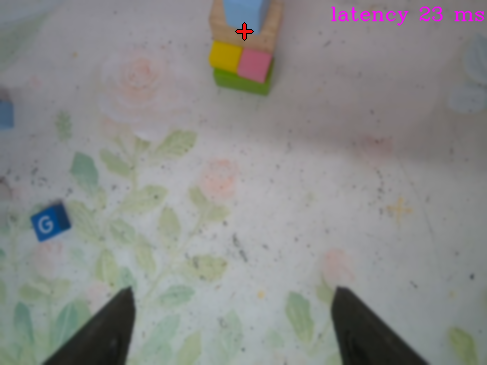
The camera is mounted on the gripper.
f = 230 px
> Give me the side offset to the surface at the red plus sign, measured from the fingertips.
1 cm right
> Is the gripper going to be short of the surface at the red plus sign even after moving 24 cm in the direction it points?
no
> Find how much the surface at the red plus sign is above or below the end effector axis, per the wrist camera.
10 cm up
